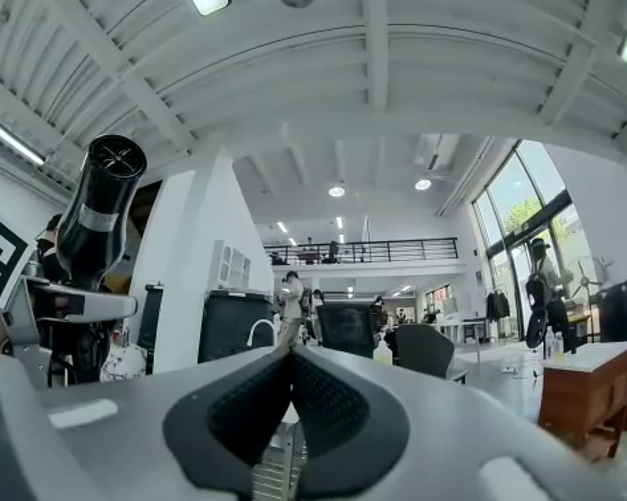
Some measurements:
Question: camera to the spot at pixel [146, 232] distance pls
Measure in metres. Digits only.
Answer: 1.67

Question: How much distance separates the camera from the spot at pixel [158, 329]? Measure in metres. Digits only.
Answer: 1.12

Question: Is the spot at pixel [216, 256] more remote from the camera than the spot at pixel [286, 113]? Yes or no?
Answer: Yes

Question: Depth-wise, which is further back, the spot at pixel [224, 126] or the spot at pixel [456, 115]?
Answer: spot at pixel [224, 126]

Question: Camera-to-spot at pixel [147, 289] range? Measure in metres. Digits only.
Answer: 1.53

